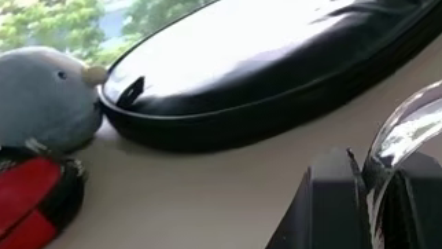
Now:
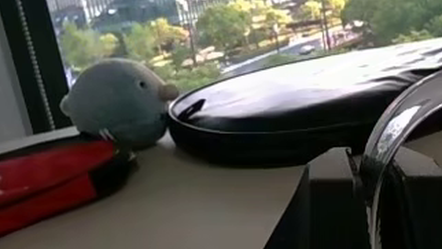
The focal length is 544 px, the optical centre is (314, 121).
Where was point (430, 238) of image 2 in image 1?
on the gripper
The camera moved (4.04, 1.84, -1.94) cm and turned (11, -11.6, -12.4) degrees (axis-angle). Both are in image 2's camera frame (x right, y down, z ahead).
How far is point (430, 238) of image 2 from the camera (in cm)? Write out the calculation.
In image 1: it moves with the camera, so can't triangulate
Estimated depth ≈ 6.9 cm
